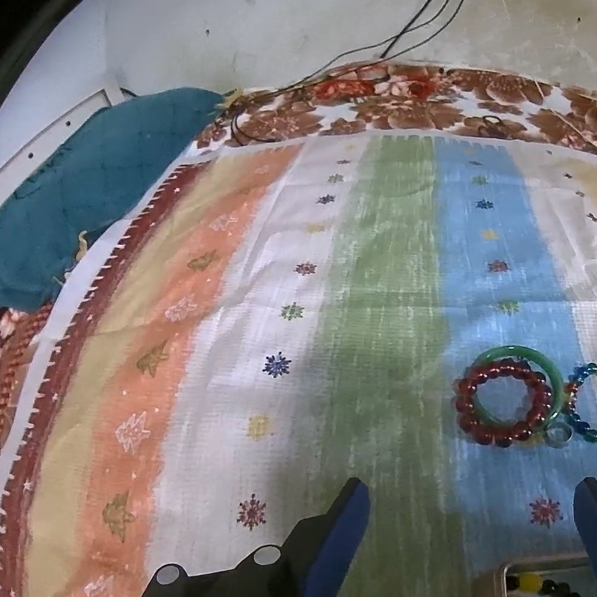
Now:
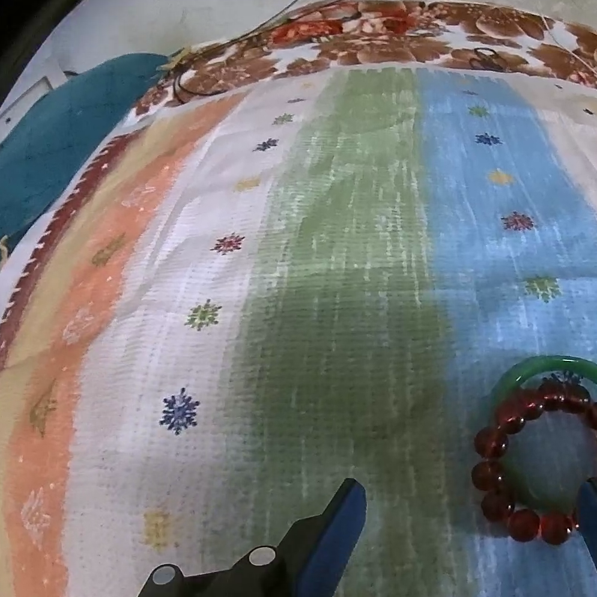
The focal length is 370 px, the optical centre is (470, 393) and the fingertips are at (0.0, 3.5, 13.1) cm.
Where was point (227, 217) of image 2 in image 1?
[302, 250]
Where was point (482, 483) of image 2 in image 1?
[461, 409]
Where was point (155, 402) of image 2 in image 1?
[260, 358]
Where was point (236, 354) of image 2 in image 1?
[317, 335]
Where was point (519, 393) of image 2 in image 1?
[487, 364]
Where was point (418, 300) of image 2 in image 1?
[431, 312]
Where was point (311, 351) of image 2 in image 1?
[366, 336]
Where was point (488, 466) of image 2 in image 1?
[465, 399]
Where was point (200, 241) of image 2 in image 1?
[284, 264]
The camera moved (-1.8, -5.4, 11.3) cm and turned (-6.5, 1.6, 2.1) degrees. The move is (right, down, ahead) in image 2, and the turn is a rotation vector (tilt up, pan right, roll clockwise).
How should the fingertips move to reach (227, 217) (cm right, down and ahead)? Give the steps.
In image 1: (302, 250)
Lens distortion: too large to triangulate
Depth ≈ 19.0 cm
Right of the camera ≈ -16.5 cm
Down from the camera ≈ -11.9 cm
From the fingertips = (right, down, depth) - fingertips = (-16.5, -11.9, 19.0) - (0.0, 3.5, 13.1) = (-16.5, -15.4, 5.9) cm
Would closing now pinch that exact spot? no
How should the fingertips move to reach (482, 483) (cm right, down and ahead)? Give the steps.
In image 1: (461, 409)
Lens distortion: small
Without the rotation = (461, 409) rotated by (6.5, -1.6, -2.1) degrees = (450, 367)
Parallax in y = 367 - 483 = -116 px
Pixels from centre = 367 - 393 = -26 px
Depth = (focal length · move down - pixels from centre · move ahead) / parallax = (370 · (-5.4) - (-26) · 11.3) / (-116) = (-1998 - (-293.8)) / (-116) = -1704.2 / (-116) = 14.7 cm
Right of the camera = (x - centre x) · depth / focal length = (482 - 470) · 14.7 / 370 = 0.5 cm
Down from the camera = (y - centre y) · depth / focal length = (483 - 393) · 14.7 / 370 = 3.6 cm
From the fingertips = (right, down, depth) - fingertips = (0.5, 3.6, 14.7) - (0.0, 3.5, 13.1) = (0.5, 0.1, 1.6) cm
Would closing now pinch that exact spot? no
